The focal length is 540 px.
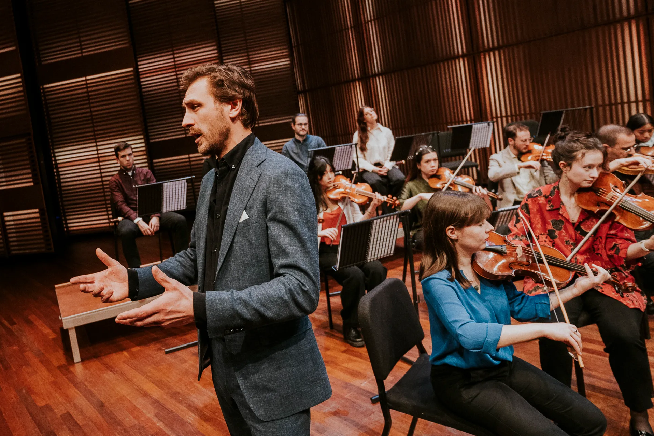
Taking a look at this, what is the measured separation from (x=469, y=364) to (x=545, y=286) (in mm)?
468

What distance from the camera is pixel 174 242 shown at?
6.20 m

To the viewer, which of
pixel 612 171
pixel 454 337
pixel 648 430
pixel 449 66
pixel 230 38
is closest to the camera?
pixel 454 337

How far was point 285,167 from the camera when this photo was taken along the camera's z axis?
1348 millimetres

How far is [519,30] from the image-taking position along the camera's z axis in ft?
21.1

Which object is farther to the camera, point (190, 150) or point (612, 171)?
point (190, 150)

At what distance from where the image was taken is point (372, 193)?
4731 mm

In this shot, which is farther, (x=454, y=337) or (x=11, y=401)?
(x=11, y=401)

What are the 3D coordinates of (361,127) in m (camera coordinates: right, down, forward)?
(0.42, -1.09, 6.51)

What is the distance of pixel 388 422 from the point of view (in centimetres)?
209

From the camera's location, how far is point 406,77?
312 inches

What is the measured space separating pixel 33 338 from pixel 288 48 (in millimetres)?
6137

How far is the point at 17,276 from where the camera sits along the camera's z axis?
7.38 meters

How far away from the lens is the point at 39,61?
9.06 m

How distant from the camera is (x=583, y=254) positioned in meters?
2.51

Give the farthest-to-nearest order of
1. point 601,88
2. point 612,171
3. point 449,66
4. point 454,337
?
point 449,66
point 601,88
point 612,171
point 454,337

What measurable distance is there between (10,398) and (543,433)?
3.36 meters

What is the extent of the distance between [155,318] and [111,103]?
8.87 metres

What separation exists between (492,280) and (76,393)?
9.36 ft

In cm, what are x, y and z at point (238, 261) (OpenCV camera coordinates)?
(-22, 11, 133)

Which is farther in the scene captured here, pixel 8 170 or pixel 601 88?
pixel 8 170

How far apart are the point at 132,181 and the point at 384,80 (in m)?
4.17

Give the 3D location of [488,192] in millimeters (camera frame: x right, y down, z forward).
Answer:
(1392, -217, 4613)
